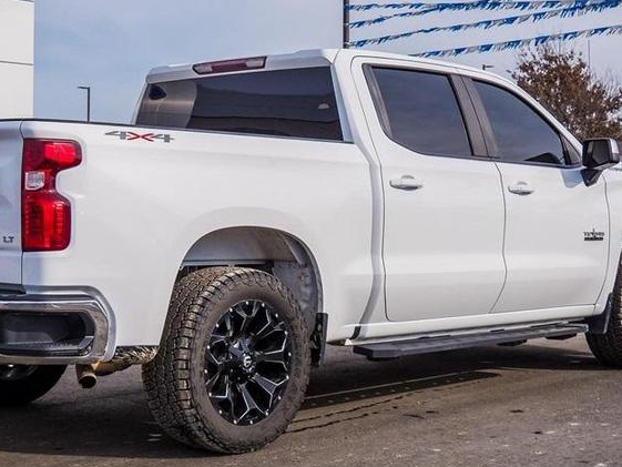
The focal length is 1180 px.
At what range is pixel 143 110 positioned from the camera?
7400mm

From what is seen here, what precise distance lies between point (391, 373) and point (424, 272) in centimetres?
176

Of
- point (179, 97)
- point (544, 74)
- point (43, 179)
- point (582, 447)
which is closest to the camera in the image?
point (43, 179)

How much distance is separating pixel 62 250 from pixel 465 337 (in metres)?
2.81

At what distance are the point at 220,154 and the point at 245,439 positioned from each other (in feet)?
4.38

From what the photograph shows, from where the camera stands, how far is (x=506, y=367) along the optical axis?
8511mm

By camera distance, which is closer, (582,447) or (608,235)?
(582,447)

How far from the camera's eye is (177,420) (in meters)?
5.34

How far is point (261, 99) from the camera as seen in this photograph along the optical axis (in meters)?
6.80

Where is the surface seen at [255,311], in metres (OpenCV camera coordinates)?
(-0.26, 0.37, 5.60)

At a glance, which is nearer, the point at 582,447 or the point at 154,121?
the point at 582,447

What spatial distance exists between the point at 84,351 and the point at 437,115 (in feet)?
9.30

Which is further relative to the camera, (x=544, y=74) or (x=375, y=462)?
(x=544, y=74)

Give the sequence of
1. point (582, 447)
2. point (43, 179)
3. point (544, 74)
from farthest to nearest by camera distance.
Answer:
point (544, 74) > point (582, 447) > point (43, 179)

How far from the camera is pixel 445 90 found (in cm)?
702

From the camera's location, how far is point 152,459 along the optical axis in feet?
18.1

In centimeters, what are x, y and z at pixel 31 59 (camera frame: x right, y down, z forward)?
(-533, -332, 2216)

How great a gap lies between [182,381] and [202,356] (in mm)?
145

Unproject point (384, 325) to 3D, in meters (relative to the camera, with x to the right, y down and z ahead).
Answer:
(0.39, 0.49, 6.38)

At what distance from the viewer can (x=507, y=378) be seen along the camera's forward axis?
7.99 meters

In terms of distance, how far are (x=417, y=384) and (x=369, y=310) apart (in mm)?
1525

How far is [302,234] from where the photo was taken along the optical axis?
5829 mm

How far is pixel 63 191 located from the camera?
4.85 m
